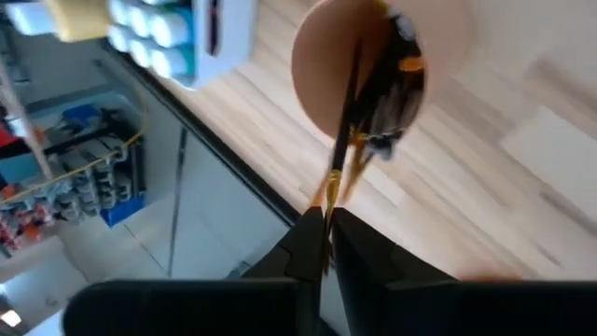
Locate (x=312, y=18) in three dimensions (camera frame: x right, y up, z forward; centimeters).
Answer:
(0.5, 7.4, 14.5)

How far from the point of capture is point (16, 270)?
4597mm

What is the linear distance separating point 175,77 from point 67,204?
117.09 inches

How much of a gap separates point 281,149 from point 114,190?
120.55 inches

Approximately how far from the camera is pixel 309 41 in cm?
15.5

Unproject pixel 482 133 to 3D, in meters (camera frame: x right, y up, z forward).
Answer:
(0.148, 0.030, 0.244)

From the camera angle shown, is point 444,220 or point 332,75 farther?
point 444,220

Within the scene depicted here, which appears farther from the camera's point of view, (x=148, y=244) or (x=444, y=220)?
(x=148, y=244)

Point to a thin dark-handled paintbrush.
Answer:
(342, 131)

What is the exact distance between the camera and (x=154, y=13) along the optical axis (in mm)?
263

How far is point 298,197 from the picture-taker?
16.75 inches

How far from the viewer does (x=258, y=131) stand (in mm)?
411

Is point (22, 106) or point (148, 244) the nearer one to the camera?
point (22, 106)

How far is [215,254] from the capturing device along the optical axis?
2954 mm

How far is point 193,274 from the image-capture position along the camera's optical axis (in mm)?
3661

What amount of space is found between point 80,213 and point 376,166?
3242 millimetres

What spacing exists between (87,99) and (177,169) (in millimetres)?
868

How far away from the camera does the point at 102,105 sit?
9.172ft
